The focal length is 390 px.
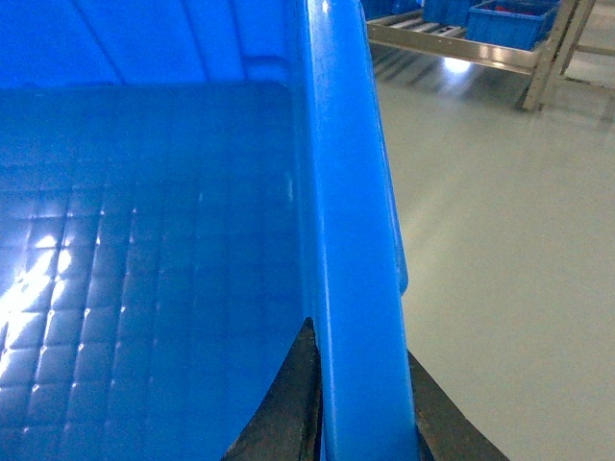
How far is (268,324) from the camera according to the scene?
0.735 feet

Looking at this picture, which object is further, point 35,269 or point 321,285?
point 35,269

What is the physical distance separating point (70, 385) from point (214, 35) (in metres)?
0.231

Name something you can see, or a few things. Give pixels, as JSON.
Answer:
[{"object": "metal shelf", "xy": [452, 49]}]

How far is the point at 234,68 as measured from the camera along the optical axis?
0.276m

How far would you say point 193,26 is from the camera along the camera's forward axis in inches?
9.65

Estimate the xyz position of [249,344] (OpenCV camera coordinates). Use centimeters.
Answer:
(-3.7, 6.1, 22.0)

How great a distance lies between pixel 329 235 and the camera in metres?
0.078

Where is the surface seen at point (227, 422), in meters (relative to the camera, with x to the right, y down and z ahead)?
(-0.047, 0.098, 0.204)

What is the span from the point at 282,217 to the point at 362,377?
185mm

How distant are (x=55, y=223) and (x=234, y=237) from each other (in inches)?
4.79

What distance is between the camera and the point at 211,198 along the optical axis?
0.256 meters

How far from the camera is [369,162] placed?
8.3 cm

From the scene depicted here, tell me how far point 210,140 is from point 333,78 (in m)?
0.195

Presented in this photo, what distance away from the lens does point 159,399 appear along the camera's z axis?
209 mm

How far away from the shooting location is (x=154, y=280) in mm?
236

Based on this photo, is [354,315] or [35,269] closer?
[354,315]
